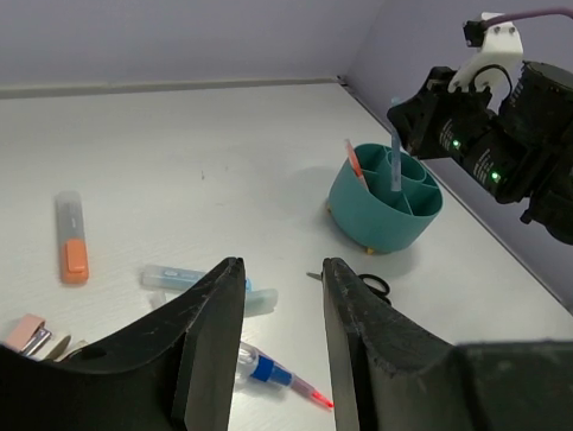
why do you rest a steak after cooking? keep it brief so it keeps more of its juices
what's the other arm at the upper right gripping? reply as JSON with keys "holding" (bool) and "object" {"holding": true, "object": "light-blue pen-like stick"}
How far do you reckon the spot at pixel <45, 144> is from the spot at pixel <446, 302>? The 3D distance between the spot at pixel <45, 144> and the spot at pixel <446, 302> comes to 22.3 inches.
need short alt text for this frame Robot arms tidying a white desk
Please compute the straight-line distance between the red pen at <352, 159> and the light-blue pen at <394, 166>. Measured in 3D, the distance from the red pen at <352, 159> to the light-blue pen at <394, 166> is 2.2 inches.
Depth reading at the spot at pixel <446, 302>? From where the picture was taken, the spot at pixel <446, 302> is about 25.6 inches away.
Check which of the spot at pixel <45, 144> and the spot at pixel <364, 154> is farther from the camera. Seen from the camera, of the spot at pixel <45, 144> and the spot at pixel <364, 154> the further one is the spot at pixel <364, 154>.
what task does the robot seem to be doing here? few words putting stationery into a holder
